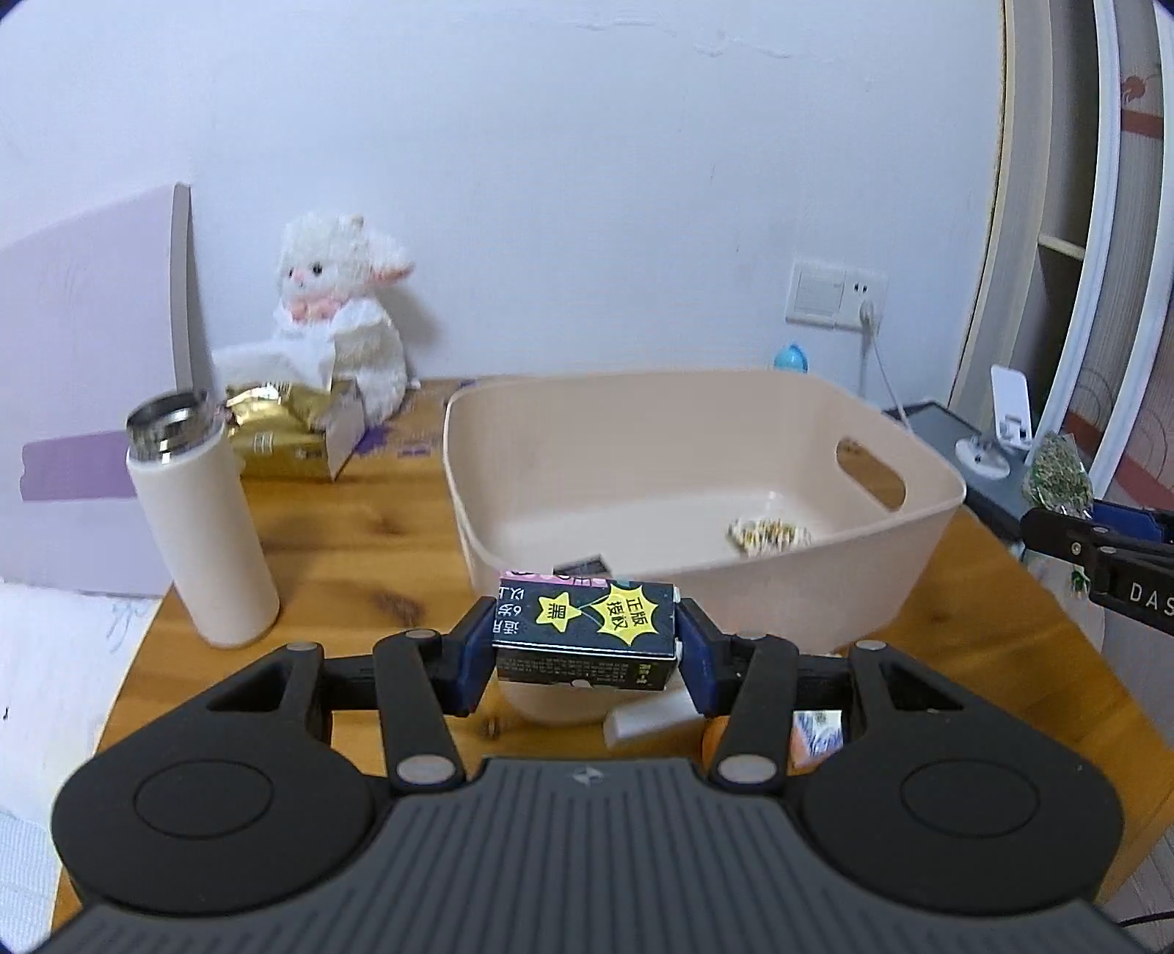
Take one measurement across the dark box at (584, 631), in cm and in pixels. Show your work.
Actual size ≈ 2.8 cm
Edge pixels: (582, 681), (588, 577)
Size in pixels = √((588 − 582)² + (681 − 577)²) = 104 px
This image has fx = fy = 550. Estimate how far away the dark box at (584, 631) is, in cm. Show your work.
Distance from the camera = focal length × actual size ÷ size in pixels = 550 × 2.8 ÷ 104 = 14.8 cm
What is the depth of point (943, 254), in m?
0.70
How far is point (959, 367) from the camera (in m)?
0.81
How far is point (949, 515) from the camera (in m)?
0.27
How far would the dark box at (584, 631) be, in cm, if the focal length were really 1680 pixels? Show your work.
Distance from the camera = focal length × actual size ÷ size in pixels = 1680 × 2.8 ÷ 104 = 45.2 cm
